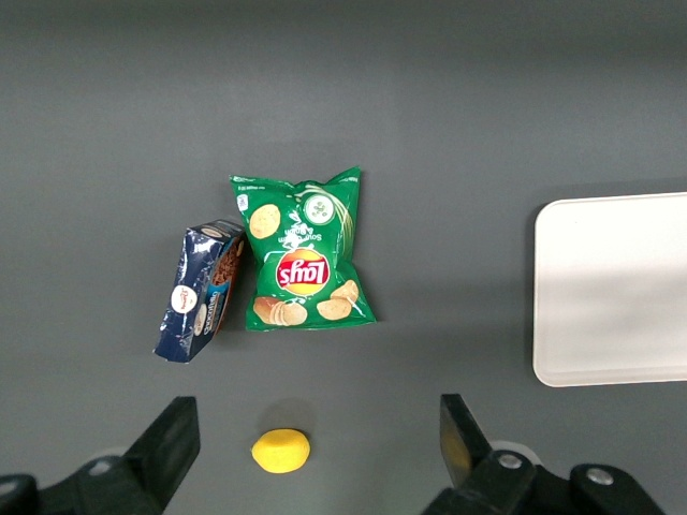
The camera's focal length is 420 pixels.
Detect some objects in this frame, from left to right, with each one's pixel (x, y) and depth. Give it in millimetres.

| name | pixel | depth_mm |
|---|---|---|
| dark blue snack box | [208, 265] | 440 |
| yellow lemon | [277, 451] | 557 |
| green chip bag | [301, 236] | 488 |
| white tray | [610, 307] | 555 |

